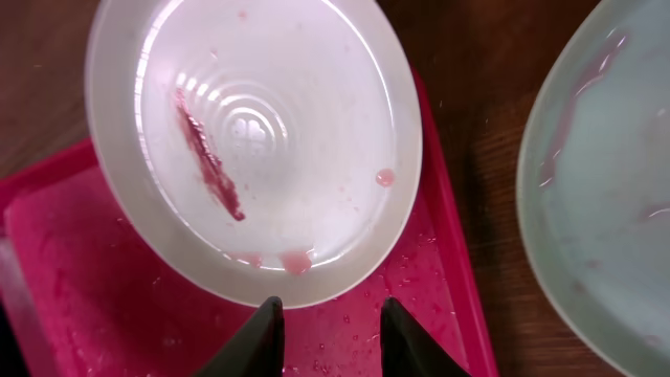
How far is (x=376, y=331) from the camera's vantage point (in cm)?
18.8

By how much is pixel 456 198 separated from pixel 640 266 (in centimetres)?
7.5

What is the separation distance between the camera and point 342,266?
0.561ft

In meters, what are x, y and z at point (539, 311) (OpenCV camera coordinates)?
(0.097, 0.058, 0.157)

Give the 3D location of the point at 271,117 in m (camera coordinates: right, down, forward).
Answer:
(-0.031, -0.035, 0.173)

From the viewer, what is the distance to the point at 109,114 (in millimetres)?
192

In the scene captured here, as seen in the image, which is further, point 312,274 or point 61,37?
point 61,37

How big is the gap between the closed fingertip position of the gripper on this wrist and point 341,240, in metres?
0.078

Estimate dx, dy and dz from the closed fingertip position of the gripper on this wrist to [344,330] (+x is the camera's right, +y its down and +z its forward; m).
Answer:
(0.008, 0.048, 0.101)

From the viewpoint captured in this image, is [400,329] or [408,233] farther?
[408,233]

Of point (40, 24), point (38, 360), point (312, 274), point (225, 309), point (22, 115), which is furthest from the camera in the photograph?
point (38, 360)

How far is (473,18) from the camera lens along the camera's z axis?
0.486ft

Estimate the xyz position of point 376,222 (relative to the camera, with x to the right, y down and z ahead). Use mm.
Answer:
(21, 17, 160)

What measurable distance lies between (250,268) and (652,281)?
188mm

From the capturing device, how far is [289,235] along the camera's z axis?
0.187m

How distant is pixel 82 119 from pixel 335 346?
0.245 meters

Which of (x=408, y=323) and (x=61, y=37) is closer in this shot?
(x=408, y=323)

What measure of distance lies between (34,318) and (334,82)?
0.370 m

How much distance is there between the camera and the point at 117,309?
271mm

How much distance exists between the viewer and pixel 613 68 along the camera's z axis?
12.7cm

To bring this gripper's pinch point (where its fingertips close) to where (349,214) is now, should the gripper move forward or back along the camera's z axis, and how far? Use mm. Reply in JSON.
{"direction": "forward", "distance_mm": 73}

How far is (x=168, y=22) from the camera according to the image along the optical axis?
0.555 ft

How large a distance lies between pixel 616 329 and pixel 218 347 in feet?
0.745

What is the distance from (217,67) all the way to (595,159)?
17.8 cm

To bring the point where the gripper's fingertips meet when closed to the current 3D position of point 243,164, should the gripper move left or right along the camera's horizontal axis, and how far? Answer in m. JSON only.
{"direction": "left", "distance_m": 0.048}

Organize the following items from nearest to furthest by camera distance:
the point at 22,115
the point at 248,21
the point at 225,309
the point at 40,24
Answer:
the point at 248,21, the point at 225,309, the point at 40,24, the point at 22,115

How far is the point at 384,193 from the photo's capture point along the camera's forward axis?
6.14 inches
